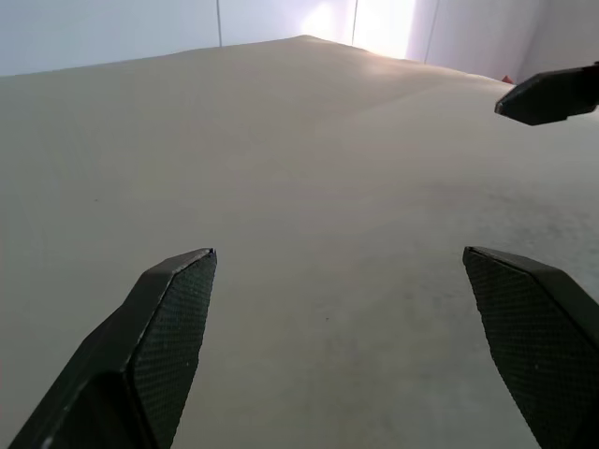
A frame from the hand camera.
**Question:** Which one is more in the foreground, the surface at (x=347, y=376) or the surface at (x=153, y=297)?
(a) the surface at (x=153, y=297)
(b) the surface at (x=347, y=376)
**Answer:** (a) the surface at (x=153, y=297)

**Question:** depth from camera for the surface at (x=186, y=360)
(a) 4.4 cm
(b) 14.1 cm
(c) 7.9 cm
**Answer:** (c) 7.9 cm

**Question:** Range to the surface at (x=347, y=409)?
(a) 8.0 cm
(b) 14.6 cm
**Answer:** (b) 14.6 cm

